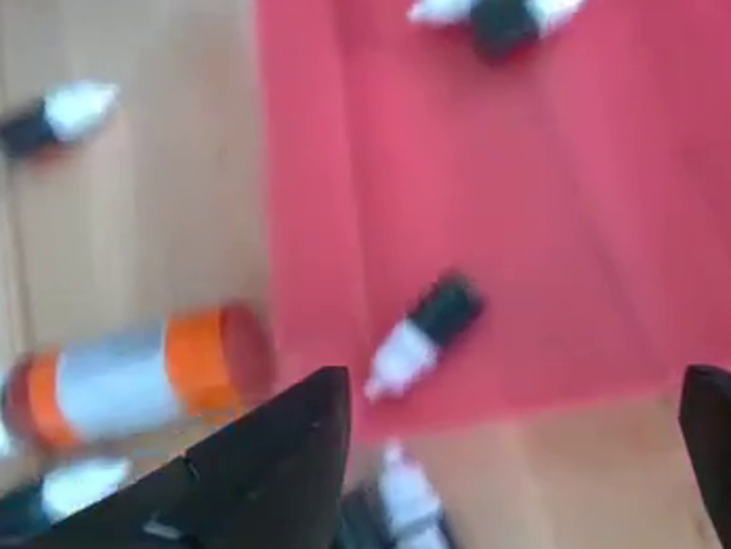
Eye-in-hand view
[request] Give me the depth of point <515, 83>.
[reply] 0.269 m
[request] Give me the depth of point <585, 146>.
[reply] 0.252 m
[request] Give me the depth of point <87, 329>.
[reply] 0.278 m
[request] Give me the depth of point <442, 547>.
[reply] 0.205 m
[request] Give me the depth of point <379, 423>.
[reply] 0.237 m
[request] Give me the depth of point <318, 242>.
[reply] 0.266 m
